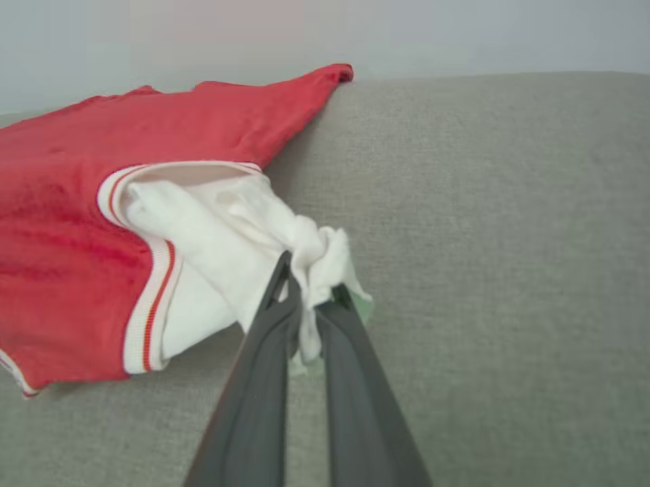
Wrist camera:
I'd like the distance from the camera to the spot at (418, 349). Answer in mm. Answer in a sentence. The distance from the camera to the spot at (418, 349) is 170 mm.
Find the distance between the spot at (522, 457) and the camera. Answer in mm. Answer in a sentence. The distance between the lens and the spot at (522, 457) is 144 mm.
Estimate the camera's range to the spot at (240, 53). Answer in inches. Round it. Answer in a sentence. The distance between the lens and the spot at (240, 53) is 19 in.
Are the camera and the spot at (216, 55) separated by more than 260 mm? Yes.
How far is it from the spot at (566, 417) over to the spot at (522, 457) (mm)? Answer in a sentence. The spot at (566, 417) and the spot at (522, 457) are 29 mm apart.
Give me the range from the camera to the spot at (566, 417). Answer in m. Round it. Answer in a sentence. The camera is separated from the spot at (566, 417) by 0.15 m.
